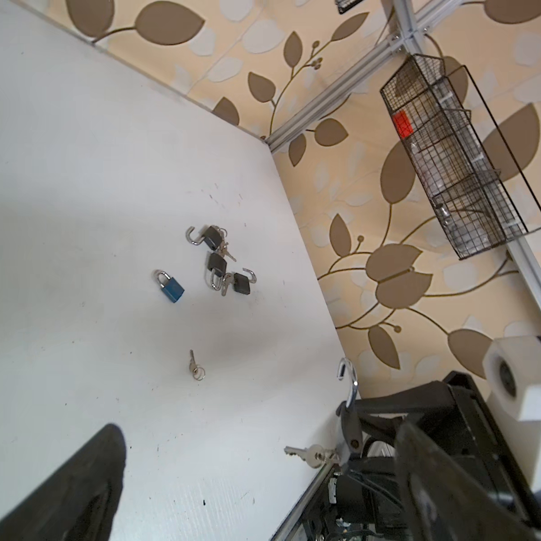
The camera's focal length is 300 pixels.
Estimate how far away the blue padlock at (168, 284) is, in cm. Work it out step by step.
Actual size ~ 4.4 cm
Opposite edges: (157, 271), (179, 297)
Size in pixels = sqrt((179 - 157)**2 + (297 - 271)**2) = 34 px
Depth = focal length * actual size / size in pixels = 300 * 4.4 / 34 = 38.8 cm
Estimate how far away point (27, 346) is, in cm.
26.6
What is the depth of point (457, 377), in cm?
23.6
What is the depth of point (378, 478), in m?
0.192
